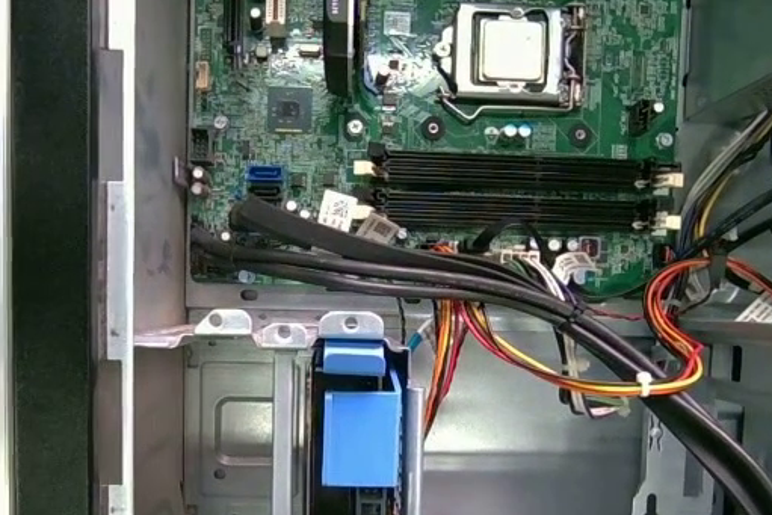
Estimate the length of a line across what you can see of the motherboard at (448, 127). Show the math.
True span ≈ 24.3 cm
Edge pixels: (190, 123), (674, 132)
Apparent span = √((674 - 190)² + (132 - 123)²) = 484 px
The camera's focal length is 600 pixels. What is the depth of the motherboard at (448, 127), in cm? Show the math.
Distance = focal length · true span / apparent span = 600 · 24.3 / 484 = 30.1 cm
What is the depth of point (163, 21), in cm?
25.0
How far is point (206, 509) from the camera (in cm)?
31.6
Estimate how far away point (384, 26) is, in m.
0.29
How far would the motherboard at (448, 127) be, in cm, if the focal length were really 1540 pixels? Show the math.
Distance = focal length · true span / apparent span = 1540 · 24.3 / 484 = 77.3 cm
